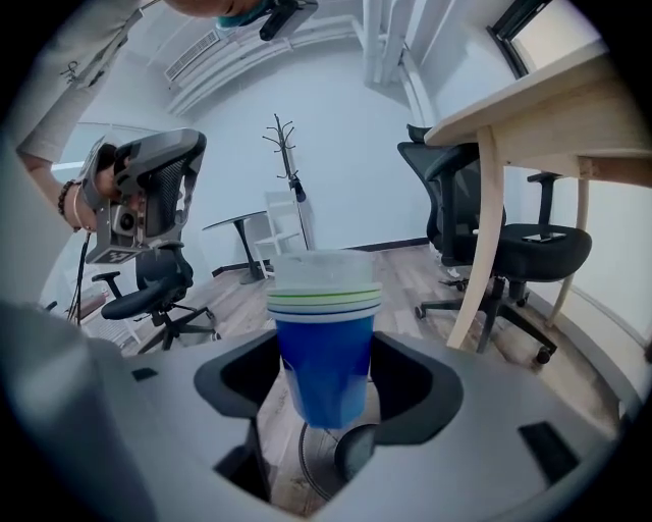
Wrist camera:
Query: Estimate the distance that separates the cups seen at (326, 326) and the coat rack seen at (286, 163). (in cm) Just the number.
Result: 180
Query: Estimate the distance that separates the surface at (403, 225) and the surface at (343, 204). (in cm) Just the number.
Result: 75
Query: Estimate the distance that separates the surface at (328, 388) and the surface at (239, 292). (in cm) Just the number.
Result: 162
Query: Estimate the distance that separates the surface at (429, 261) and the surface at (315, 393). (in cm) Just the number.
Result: 153
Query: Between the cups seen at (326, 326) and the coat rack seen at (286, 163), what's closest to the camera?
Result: cups
